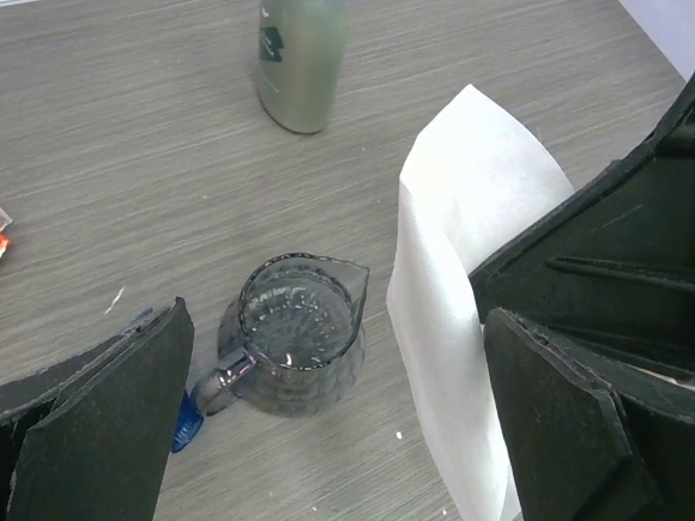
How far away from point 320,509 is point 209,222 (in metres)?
0.242

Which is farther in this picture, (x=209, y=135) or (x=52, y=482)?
(x=209, y=135)

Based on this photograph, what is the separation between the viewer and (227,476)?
1.189 feet

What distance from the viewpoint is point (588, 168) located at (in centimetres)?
53.4

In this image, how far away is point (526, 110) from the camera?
1.812 feet

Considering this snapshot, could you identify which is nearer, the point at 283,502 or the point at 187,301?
the point at 283,502

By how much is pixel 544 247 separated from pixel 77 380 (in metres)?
0.128

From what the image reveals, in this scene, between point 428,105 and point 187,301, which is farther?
point 428,105

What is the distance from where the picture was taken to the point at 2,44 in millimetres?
479

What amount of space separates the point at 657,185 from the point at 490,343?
0.200 ft

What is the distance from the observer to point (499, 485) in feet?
0.509

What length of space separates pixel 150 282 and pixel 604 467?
38.2 cm

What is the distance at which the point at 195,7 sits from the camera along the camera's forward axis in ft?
1.759

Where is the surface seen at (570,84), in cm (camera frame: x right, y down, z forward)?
(25.4, -20.0, 58.1)

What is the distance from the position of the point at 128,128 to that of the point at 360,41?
0.257 metres

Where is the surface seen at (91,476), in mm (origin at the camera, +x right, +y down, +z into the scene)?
(-45, 38, 91)

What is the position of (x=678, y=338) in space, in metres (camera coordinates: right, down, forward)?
(0.089, 0.021, 0.137)

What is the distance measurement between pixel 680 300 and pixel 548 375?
0.188 feet

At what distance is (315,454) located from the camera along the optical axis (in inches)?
14.87

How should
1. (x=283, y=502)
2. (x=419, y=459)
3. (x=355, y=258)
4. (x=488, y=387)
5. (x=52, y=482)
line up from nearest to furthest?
1. (x=52, y=482)
2. (x=488, y=387)
3. (x=283, y=502)
4. (x=419, y=459)
5. (x=355, y=258)

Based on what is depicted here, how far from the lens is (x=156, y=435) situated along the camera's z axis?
12.2 cm

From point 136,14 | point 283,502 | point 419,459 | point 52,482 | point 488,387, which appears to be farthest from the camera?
point 136,14

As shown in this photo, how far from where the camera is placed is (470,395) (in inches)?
6.05
